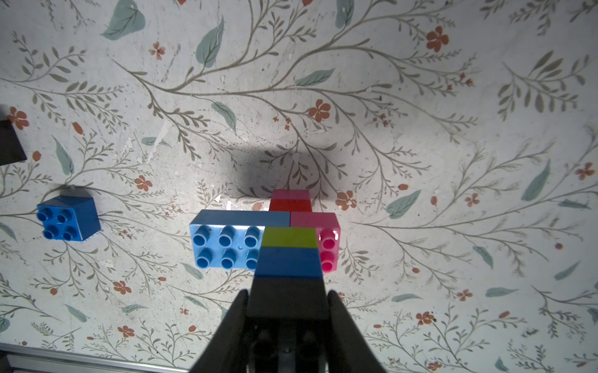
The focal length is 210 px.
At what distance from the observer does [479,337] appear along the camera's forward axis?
23.8 cm

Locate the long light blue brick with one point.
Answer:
(227, 245)

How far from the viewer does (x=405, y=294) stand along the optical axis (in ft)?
0.723

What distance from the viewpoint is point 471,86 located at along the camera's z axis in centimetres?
15.5

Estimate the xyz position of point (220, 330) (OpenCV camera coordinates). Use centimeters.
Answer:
(-2.4, 4.7, 7.1)

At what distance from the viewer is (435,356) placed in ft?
0.817

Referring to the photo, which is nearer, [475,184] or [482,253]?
[475,184]

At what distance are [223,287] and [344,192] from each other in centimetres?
15.7

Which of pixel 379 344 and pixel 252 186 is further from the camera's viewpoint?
pixel 379 344

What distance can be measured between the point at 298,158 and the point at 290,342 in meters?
0.124

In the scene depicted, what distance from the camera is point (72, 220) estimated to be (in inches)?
6.98

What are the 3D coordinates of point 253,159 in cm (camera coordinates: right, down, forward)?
(-3.1, -1.8, 17.7)

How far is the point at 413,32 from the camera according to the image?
145 millimetres

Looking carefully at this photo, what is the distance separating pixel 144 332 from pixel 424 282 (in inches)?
12.57

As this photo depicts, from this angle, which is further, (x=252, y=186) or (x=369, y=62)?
(x=252, y=186)

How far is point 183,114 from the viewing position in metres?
0.166

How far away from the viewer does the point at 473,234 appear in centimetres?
19.5
